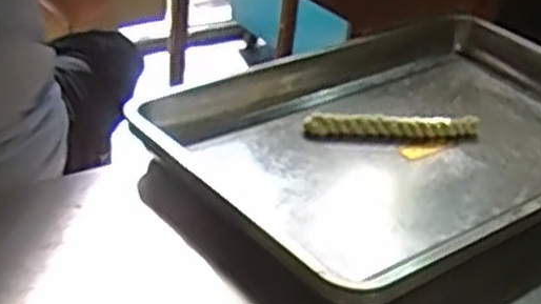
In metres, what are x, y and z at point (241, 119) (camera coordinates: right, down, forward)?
(-0.036, -0.041, 1.050)

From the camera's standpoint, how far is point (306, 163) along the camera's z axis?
3.292 feet

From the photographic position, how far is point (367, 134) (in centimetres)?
106.4

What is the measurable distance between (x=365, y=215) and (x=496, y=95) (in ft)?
1.212

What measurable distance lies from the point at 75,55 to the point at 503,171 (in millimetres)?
736

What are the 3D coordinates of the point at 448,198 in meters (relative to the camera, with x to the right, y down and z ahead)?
(0.207, 0.054, 0.954)

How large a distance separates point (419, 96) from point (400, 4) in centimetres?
41.5

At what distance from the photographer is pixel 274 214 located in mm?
921

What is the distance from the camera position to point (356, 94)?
3.832ft

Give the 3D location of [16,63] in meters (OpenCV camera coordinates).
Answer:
(-0.297, -0.104, 0.993)

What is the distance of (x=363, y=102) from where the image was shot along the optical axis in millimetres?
1159

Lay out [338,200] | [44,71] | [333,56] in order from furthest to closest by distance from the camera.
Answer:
[333,56]
[44,71]
[338,200]

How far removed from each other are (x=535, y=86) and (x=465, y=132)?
0.695 feet

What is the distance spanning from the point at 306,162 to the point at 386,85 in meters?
0.254

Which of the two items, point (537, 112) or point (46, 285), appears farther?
point (537, 112)

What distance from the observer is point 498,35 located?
128.6cm

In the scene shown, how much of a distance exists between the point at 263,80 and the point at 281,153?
0.148 m

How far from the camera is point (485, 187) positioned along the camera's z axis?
0.969 metres

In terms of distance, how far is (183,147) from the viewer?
0.977m

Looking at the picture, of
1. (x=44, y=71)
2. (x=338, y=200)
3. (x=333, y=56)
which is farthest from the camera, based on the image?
(x=333, y=56)

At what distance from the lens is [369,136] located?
3.497ft

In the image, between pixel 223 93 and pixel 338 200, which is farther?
pixel 223 93
